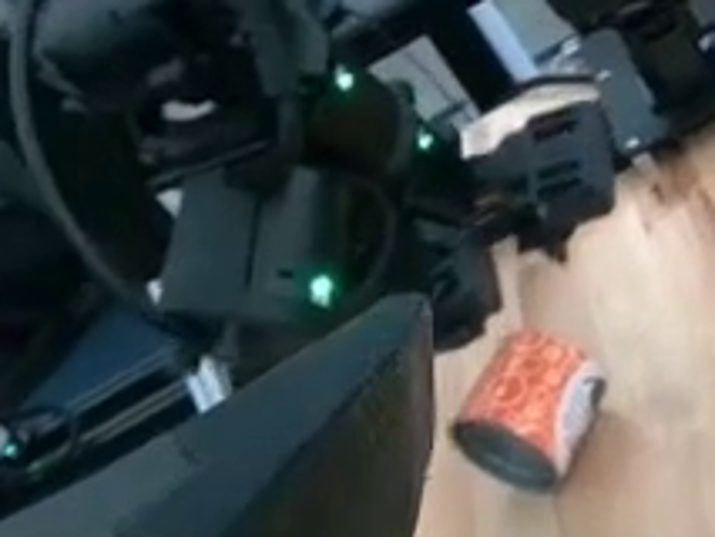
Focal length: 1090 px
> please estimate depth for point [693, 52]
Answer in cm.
69
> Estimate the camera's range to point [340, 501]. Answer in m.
0.08
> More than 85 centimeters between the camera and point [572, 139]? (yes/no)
no
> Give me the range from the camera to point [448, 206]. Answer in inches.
19
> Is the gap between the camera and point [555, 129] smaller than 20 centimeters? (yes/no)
no
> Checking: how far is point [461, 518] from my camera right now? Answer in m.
0.60
